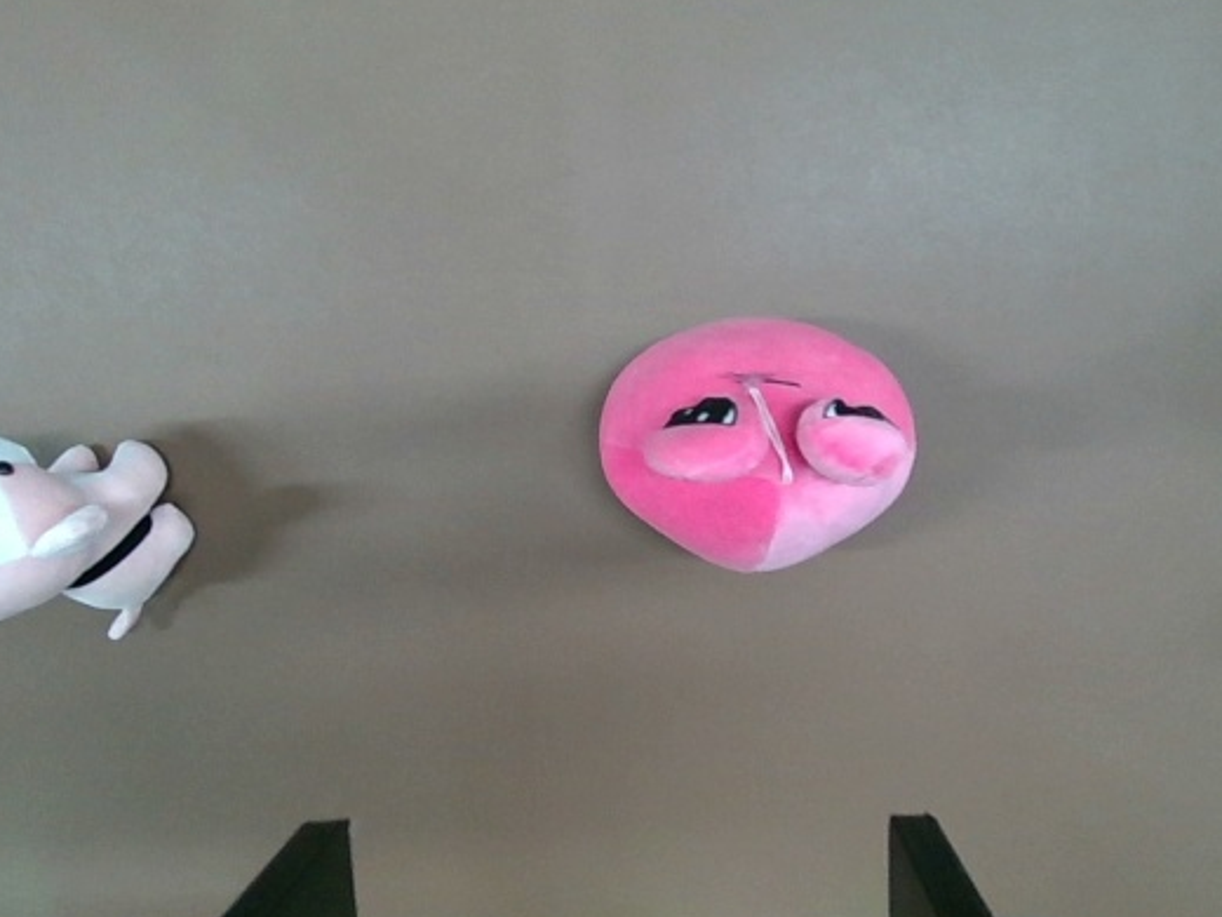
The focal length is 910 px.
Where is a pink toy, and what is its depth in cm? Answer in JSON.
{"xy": [757, 438], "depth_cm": 43.3}
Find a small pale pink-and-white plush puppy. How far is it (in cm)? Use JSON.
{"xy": [22, 532], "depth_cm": 54.3}
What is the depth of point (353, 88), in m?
0.593
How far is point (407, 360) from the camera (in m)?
0.635
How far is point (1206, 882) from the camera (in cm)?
67.9
